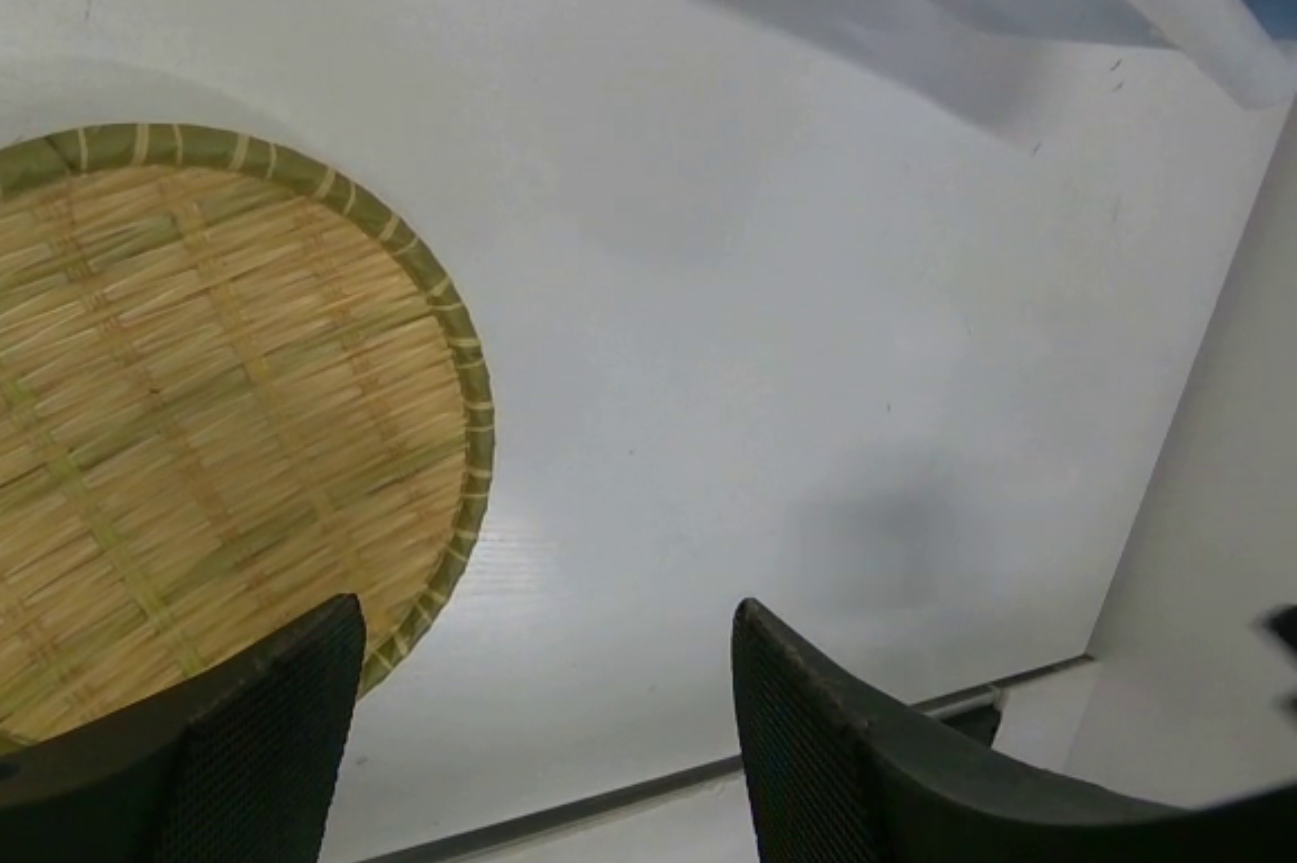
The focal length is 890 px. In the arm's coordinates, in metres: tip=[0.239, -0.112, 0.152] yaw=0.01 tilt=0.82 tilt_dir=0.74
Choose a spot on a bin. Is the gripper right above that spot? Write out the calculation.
Bin: pixel (1073, 19)
Going straight down, the gripper lands at: (259, 432)
Offset right in the picture: about 0.308 m
Offset up in the picture: about 0.125 m
Picture right, in the arm's axes = (cos(yaw), sin(yaw)) = (cos(0.01), sin(0.01)) = (1.000, 0.010)
Picture up, in the arm's axes = (-sin(yaw), cos(yaw)) = (-0.010, 1.000)
Move = offset right * picture right + offset up * picture up = 0.308 * (1.000, 0.010) + 0.125 * (-0.010, 1.000) = (0.307, 0.128) m
New position = tip + move = (0.239, -0.112) + (0.307, 0.128) = (0.546, 0.016) m
Distance to move = sqrt(0.307^2 + 0.128^2) = 0.333 m
Lined up (within 0.02 m)? 0.333 >= 0.02, so no
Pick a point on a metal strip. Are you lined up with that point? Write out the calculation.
Metal strip: pixel (646, 794)
Going straight down, the gripper lands at: (259, 432)
Offset right in the picture: about 0.169 m
Offset up in the picture: about -0.219 m
Picture right, in the arm's axes = (cos(yaw), sin(yaw)) = (cos(0.01), sin(0.01)) = (1.000, 0.010)
Picture up, in the arm's axes = (-sin(yaw), cos(yaw)) = (-0.010, 1.000)
Move = offset right * picture right + offset up * picture up = 0.169 * (1.000, 0.010) + (-0.219) * (-0.010, 1.000) = (0.171, -0.217) m
New position = tip + move = (0.239, -0.112) + (0.171, -0.217) = (0.410, -0.329) m
Distance to move = sqrt(0.171^2 + (-0.217)^2) = 0.276 m
Lined up (within 0.02 m)? 0.276 >= 0.02, so no
